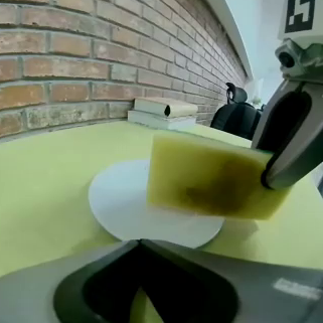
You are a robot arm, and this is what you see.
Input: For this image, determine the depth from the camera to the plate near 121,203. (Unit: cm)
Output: Around 14.6 centimetres.
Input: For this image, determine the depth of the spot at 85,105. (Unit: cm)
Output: Around 37.3 centimetres.
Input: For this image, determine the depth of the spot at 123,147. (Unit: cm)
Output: Around 29.4 centimetres.
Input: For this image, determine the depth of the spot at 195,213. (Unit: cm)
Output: Around 15.3 centimetres.
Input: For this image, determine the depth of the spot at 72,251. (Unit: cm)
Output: Around 9.3 centimetres.
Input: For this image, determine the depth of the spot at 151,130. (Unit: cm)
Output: Around 44.6 centimetres.
